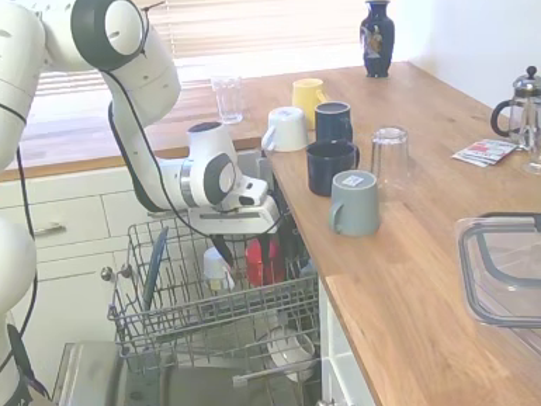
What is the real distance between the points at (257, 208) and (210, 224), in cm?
13.2
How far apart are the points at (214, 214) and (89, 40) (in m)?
0.57
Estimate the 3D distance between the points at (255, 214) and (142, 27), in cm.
53.1
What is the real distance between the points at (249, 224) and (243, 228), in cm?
1.9
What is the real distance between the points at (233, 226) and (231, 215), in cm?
2.7
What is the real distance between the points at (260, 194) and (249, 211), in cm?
5.1
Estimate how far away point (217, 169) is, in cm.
100.2
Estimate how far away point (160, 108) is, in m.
0.87
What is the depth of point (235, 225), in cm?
116.5
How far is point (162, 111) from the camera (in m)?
0.88
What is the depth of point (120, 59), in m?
0.69
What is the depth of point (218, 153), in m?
1.04
